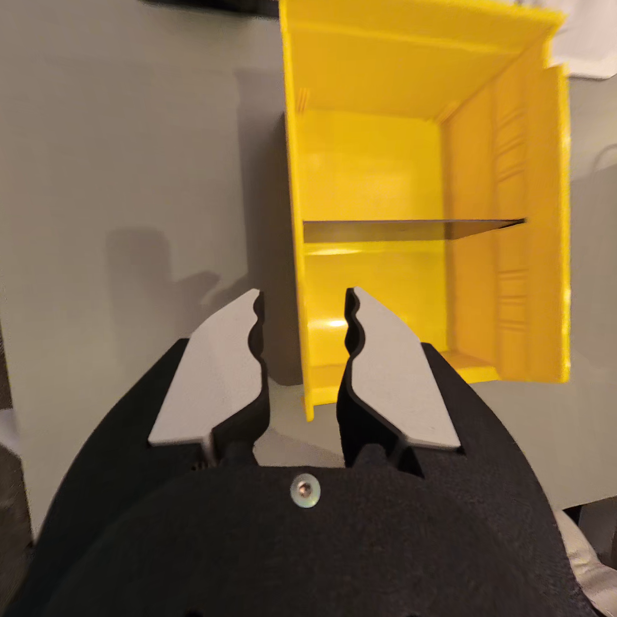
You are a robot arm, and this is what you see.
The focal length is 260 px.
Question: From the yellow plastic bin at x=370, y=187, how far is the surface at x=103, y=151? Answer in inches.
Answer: About 9.9 in, straight-line.

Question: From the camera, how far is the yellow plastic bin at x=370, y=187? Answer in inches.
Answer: Approximately 10.8 in.

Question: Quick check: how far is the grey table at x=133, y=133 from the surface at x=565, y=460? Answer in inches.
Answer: Close to 24.5 in.

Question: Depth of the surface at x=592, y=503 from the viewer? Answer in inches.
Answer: Depth: 19.6 in.

